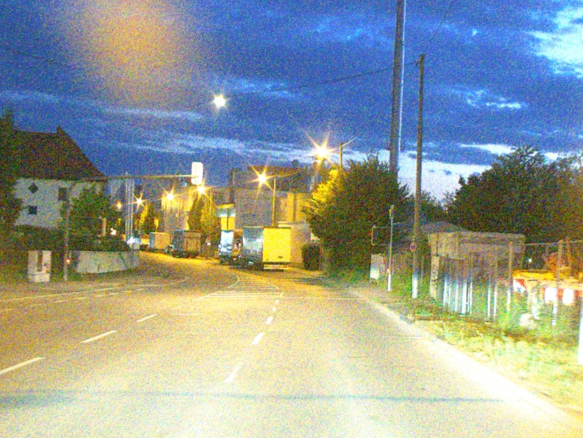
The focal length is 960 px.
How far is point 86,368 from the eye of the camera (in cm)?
1364

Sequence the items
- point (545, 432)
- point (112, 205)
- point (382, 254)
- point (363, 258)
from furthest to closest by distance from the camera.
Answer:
point (112, 205), point (363, 258), point (382, 254), point (545, 432)

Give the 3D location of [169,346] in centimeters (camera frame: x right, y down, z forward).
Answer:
(-220, 221, 1753)

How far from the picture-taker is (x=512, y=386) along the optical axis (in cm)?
1230

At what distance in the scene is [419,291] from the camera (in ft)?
133

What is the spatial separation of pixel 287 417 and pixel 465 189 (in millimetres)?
70914

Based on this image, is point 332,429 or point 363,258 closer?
point 332,429

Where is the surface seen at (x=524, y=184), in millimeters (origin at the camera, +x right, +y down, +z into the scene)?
(16440, -2287, 67602)

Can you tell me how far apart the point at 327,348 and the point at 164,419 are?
340 inches

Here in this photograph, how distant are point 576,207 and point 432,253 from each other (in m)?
7.53

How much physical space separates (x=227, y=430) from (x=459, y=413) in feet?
8.60

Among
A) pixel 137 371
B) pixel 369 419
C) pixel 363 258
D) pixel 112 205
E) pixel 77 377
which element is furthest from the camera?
pixel 112 205

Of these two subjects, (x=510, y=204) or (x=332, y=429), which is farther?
(x=510, y=204)

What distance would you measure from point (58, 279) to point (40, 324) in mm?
27912

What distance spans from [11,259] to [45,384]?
113 ft

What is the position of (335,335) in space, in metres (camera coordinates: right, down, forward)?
(0.96, 2.42, 20.96)

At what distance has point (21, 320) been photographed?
22944 mm

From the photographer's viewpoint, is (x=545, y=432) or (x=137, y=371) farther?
(x=137, y=371)

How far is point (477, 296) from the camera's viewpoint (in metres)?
27.5

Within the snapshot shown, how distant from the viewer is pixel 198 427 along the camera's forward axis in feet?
29.1

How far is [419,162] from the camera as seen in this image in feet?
134

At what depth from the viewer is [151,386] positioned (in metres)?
11.9

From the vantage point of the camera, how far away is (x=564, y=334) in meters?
17.1
